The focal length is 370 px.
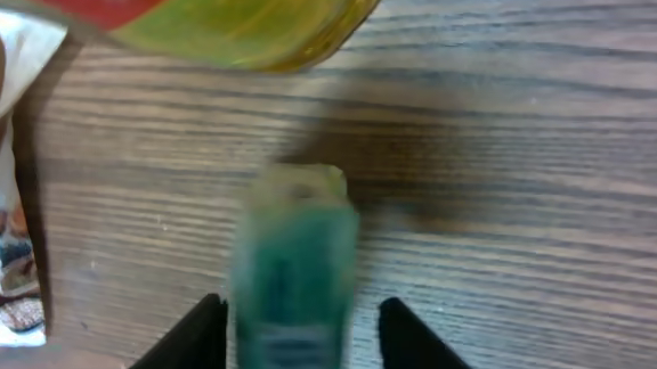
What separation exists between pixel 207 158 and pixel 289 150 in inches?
1.25

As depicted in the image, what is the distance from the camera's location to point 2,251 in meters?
0.140

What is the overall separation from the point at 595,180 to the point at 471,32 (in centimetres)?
5.6

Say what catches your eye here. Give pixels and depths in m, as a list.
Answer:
- yellow-filled jar (237,17): 0.062 m

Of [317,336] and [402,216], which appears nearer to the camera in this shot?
[317,336]

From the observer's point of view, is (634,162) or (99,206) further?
(99,206)

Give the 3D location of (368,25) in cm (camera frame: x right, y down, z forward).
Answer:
(1.2, -4.9, 11.3)

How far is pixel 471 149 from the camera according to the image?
11.5 centimetres

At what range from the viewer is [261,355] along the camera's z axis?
0.081 metres

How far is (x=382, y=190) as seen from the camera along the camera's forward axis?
4.84 inches

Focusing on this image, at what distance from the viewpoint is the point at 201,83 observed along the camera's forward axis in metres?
0.128

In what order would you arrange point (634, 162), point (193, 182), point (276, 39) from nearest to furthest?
point (276, 39)
point (634, 162)
point (193, 182)

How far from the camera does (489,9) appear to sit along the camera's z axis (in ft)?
0.346

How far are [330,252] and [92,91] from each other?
0.386 ft

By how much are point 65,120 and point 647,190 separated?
0.200 m

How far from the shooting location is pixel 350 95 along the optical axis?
4.66 inches

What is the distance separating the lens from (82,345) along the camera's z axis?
16.7cm

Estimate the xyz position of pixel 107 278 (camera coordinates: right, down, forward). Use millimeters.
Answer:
(-95, 41, 155)
